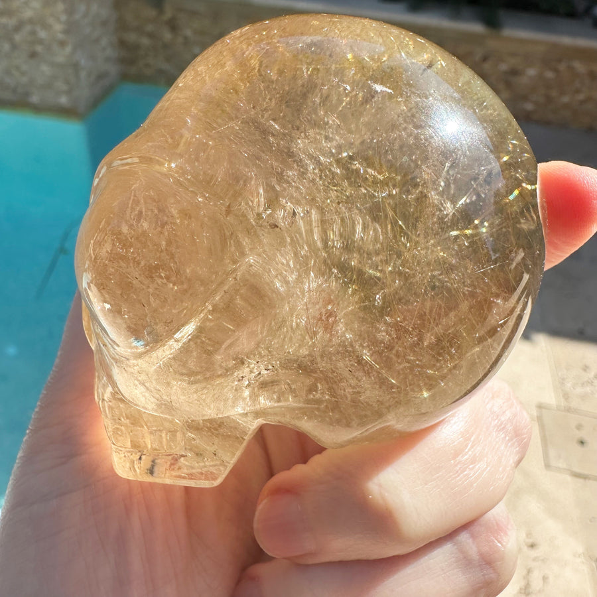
Prompt: Please estimate how far the crystal skull seen at (304, 247) lies from pixel (596, 207).
Response: 54 millimetres

Prompt: Estimate the real-world distance between pixel (375, 278) and pixel (501, 220).
Response: 23 millimetres

Prompt: Are the camera and the crystal skull seen at (304, 247) separated by more than 300 millimetres?
Response: nope

Prompt: the camera and pixel (496, 274) less than 63 millimetres apart?
Response: nope

Prompt: Depth to pixel (375, 278), please.
Response: 154 millimetres

Prompt: Find the depth of pixel (501, 220).
Response: 155 millimetres

